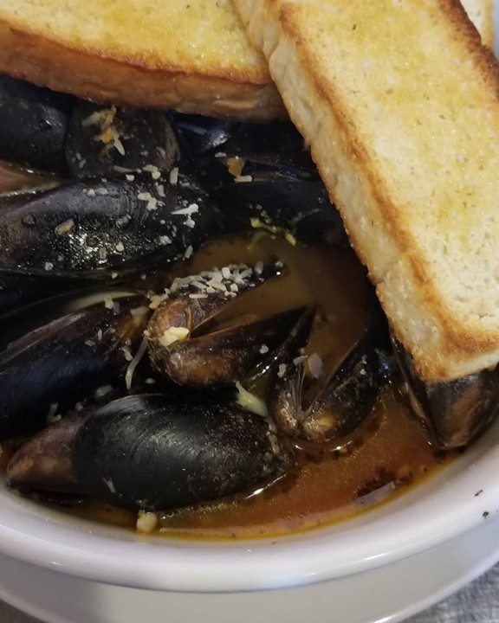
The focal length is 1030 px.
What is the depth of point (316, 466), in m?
0.248
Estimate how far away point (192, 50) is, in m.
0.274
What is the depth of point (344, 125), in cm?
24.8
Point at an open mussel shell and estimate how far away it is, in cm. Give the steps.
Position in the image: (152, 453)
Edges: (12, 459), (280, 448)
Size in pixels = √((280 - 12)² + (459 - 448)²) = 268 px
Physical size ≈ 6.1 cm
Depth = focal length · physical size / size in pixels = 1030 · 6.1 / 268 = 23.4 cm
